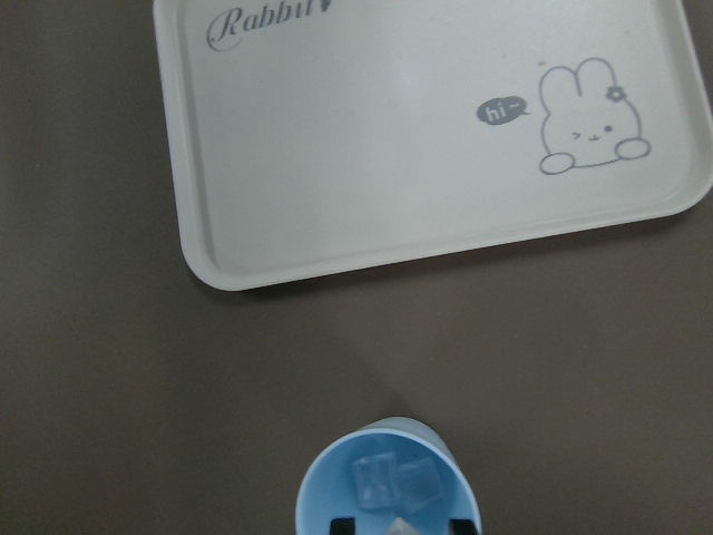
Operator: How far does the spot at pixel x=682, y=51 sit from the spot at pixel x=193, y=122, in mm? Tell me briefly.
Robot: Roughly 293 millimetres.
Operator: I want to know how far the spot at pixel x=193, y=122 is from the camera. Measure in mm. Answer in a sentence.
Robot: I'd estimate 333 millimetres.
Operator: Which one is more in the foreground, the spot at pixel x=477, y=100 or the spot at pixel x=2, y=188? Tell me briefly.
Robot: Should be the spot at pixel x=477, y=100.
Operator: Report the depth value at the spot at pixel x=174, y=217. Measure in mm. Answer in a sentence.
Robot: It's about 330 millimetres away.
